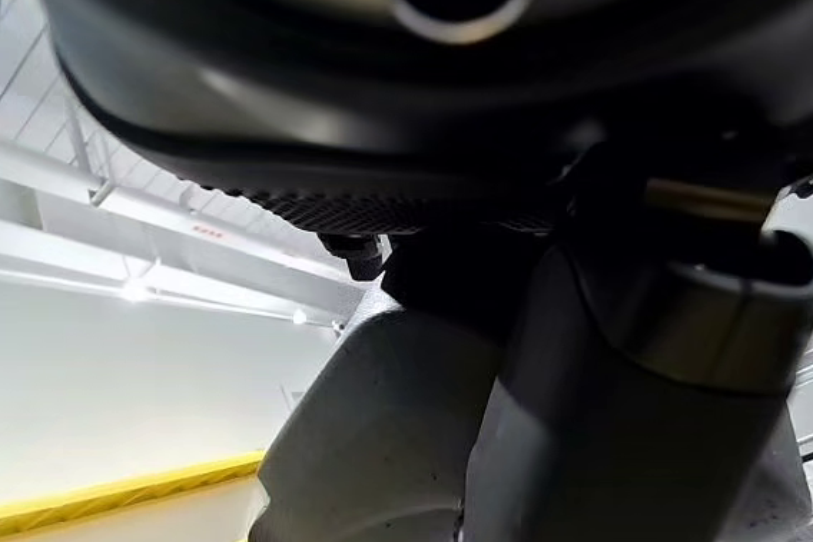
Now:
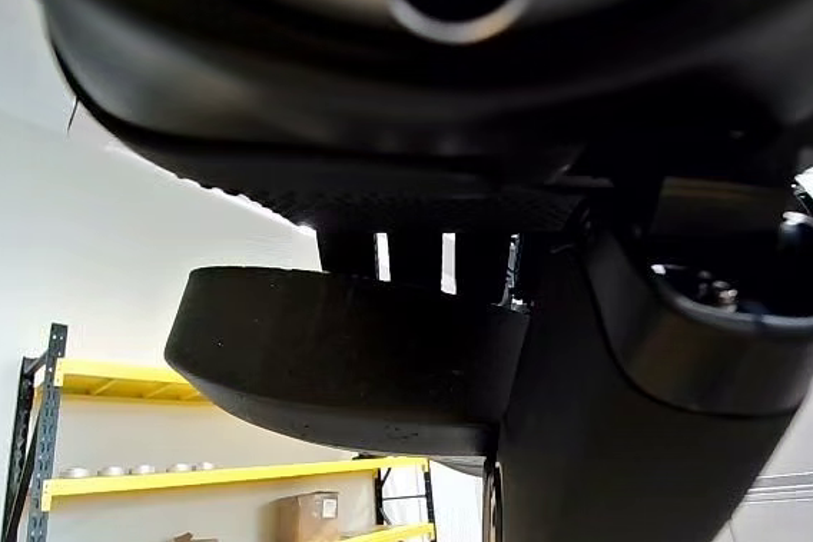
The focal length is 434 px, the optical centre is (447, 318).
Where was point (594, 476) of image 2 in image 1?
on the gripper
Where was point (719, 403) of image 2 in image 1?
on the gripper
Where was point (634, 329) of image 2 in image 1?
on the gripper
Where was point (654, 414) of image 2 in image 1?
on the gripper
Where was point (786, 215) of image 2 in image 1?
on the gripper
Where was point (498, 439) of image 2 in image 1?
on the gripper
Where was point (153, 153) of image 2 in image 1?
on the gripper
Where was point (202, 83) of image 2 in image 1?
on the gripper
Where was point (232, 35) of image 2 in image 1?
on the gripper
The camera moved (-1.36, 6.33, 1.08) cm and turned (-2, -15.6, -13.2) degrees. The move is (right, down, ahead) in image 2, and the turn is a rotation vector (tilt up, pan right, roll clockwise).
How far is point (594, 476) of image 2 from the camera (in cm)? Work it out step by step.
Match in image 1: it moves with the camera, so can't triangulate
Depth by eye ≈ 7.3 cm
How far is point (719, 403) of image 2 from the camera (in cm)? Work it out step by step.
Match in image 1: it moves with the camera, so can't triangulate
Depth by eye ≈ 6.3 cm
